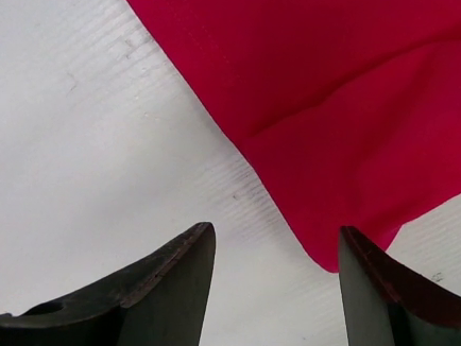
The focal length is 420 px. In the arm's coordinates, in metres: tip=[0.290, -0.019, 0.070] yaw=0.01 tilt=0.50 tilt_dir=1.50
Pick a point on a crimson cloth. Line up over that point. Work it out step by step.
Crimson cloth: pixel (376, 63)
Spot straight below the gripper: (275, 184)
Error right in the picture ~ 0.044 m
Error up in the picture ~ 0.055 m
Picture right, in the arm's axes = (cos(yaw), sin(yaw)) = (cos(0.01), sin(0.01)) = (1.000, 0.010)
Picture up, in the arm's axes = (-sin(yaw), cos(yaw)) = (-0.010, 1.000)
Move = error right * picture right + error up * picture up = 0.044 * (1.000, 0.010) + 0.055 * (-0.010, 1.000) = (0.043, 0.055) m
Target = tip + move = (0.290, -0.019) + (0.043, 0.055) = (0.333, 0.036) m
Length of the move = sqrt(0.043**2 + 0.055**2) = 0.070 m
Already lined up (within 0.02 m)? 0.070 >= 0.02, so no
